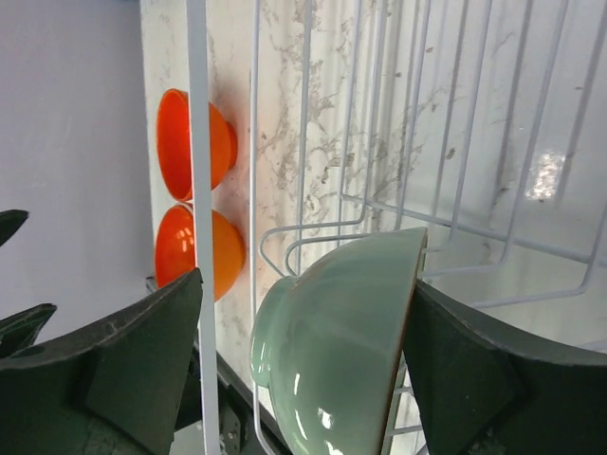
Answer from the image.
Question: Pixel column 490, row 262 and pixel column 285, row 352: which is further from the camera?
Answer: Pixel column 490, row 262

Question: Pixel column 272, row 263 and pixel column 581, row 194: which is further from the camera?
Answer: Pixel column 272, row 263

Question: Pixel column 533, row 17 and pixel column 273, row 338: which is further from the camera?
Answer: Pixel column 533, row 17

Question: At what distance from the camera does pixel column 199, row 385 appear? I need it in centimetres. Roughly is fine.
Answer: 52 cm

Question: Quick check: how far is pixel column 581, row 194 from pixel column 199, row 385? I need it in centimetres. Roughly is fine.
Answer: 50 cm

Question: How far off is pixel column 533, row 17 from pixel column 272, row 263? I need it in centimetres. Roughly is fine.
Answer: 27 cm

